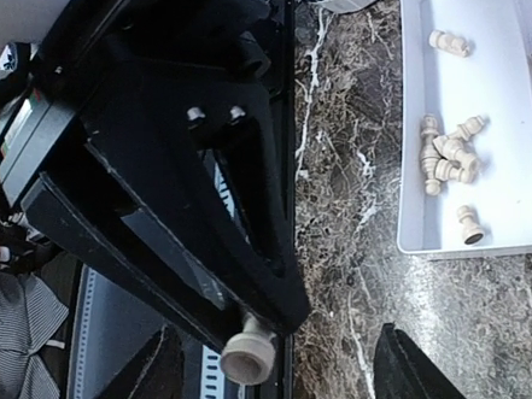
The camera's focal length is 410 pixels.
Q: Please give the three-axis offset from the jaws to the white two-compartment tray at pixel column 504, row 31. [metres] Return JSON. Use signs: + is left and down and forward.
A: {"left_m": -0.192, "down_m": -0.039, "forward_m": 0.255}
